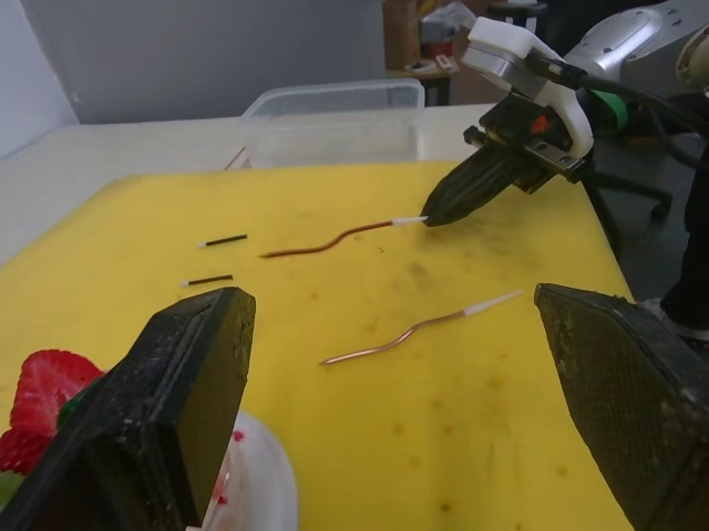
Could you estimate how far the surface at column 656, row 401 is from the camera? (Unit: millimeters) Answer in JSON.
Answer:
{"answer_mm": 63}
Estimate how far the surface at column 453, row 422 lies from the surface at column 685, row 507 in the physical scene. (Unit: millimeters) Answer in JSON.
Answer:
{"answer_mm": 156}
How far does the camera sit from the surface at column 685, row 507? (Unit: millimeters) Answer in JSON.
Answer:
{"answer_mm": 60}
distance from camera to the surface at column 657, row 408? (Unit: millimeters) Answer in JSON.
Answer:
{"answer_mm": 63}
